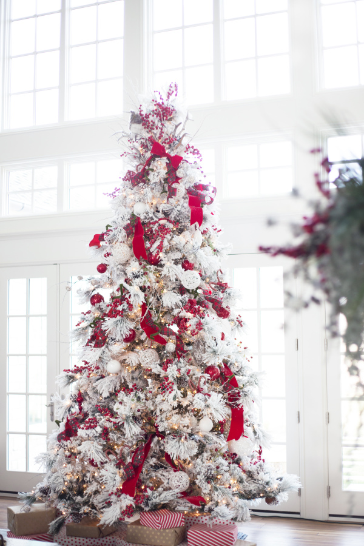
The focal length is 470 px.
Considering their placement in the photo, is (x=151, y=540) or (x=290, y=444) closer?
(x=151, y=540)

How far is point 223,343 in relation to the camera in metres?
2.77

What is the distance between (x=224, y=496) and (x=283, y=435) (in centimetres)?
135

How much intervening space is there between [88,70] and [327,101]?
2300 mm

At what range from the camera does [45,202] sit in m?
4.58

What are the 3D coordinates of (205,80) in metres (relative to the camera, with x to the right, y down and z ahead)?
(0.21, -1.74, 4.29)

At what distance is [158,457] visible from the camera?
9.16 feet

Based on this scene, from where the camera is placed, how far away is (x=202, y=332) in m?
2.75

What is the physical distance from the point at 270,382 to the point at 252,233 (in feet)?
4.05

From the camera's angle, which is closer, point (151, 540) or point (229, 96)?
point (151, 540)

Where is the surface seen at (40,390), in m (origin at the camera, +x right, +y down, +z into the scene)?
(-1.29, 1.08, 4.36)

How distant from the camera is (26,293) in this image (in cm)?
451

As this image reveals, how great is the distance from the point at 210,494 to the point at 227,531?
0.72 feet

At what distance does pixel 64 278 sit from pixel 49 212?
2.22 feet

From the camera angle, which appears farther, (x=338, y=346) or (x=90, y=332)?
(x=90, y=332)

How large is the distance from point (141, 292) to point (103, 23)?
10.5 feet

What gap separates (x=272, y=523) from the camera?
11.9ft

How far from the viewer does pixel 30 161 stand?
182 inches

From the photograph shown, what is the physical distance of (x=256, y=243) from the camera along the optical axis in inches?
156

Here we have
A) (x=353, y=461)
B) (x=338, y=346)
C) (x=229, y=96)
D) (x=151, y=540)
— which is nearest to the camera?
(x=338, y=346)

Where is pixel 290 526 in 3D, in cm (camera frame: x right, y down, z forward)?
(81, 188, 352)

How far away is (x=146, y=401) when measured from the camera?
108 inches

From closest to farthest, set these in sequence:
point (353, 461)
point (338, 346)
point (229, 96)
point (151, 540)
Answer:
point (338, 346) → point (151, 540) → point (353, 461) → point (229, 96)
